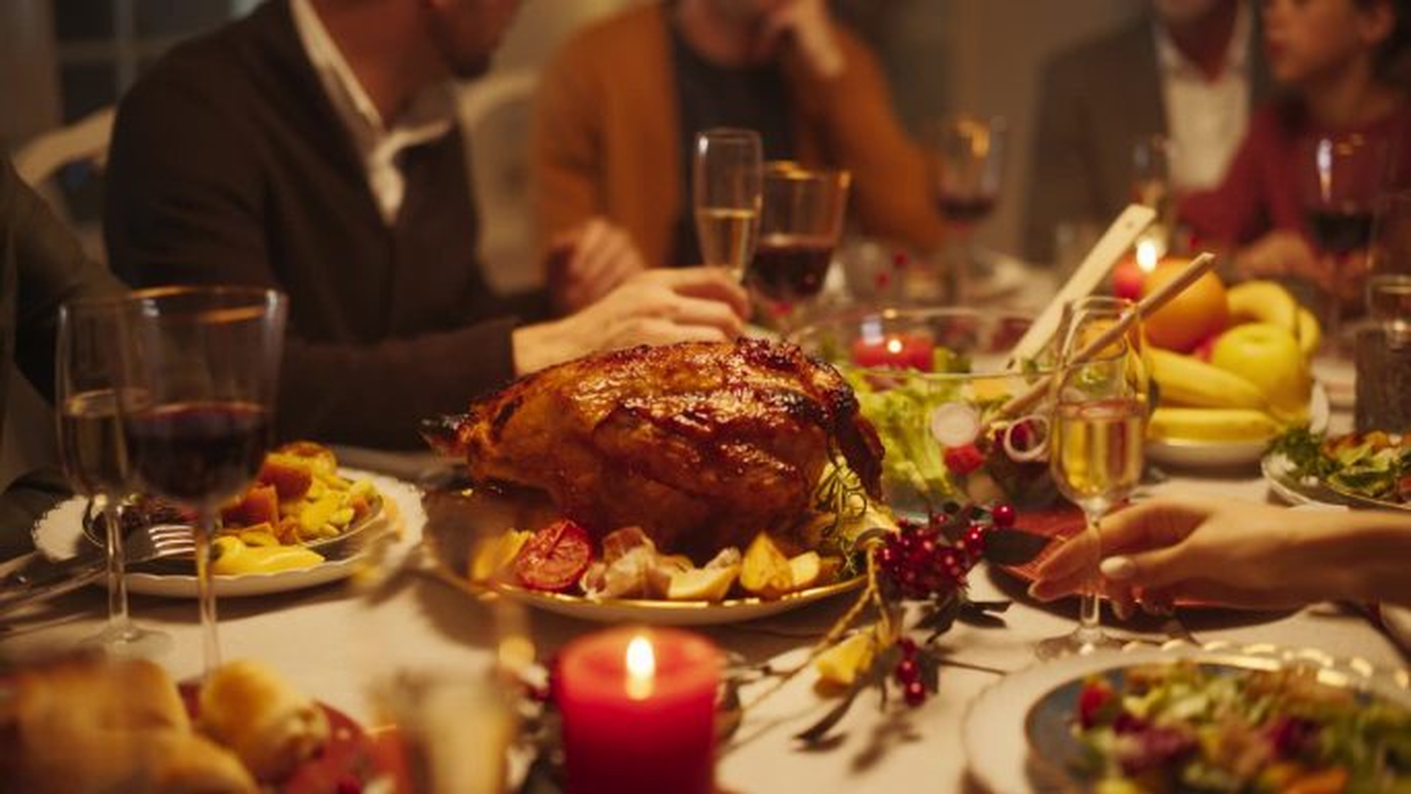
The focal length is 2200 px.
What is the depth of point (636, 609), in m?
1.354
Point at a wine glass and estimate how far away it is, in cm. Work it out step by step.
Location: (203, 403)
Endpoints: (203, 287), (207, 671)
Size in the image = sqrt((207 - 203)**2 + (671 - 287)**2) = 384 px
Actual size ~ 22.0 cm
Depth = focal length * actual size / size in the image = 2200 * 22.0 / 384 = 126.0 cm
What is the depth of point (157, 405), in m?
1.255
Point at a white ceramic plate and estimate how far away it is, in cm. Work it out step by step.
Location: (256, 584)
Endpoints: (46, 555), (417, 535)
Size in the image = sqrt((417 - 46)**2 + (555 - 535)**2) = 372 px
Actual size ~ 25.5 cm
Depth = focal length * actual size / size in the image = 2200 * 25.5 / 372 = 150.8 cm
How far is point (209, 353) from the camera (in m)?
1.252
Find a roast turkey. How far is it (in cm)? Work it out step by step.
Location: (673, 438)
Endpoints: (434, 442), (879, 442)
Size in the image = 879 - 434 = 445 px
Actual size ~ 29.3 cm
Depth = focal length * actual size / size in the image = 2200 * 29.3 / 445 = 144.9 cm
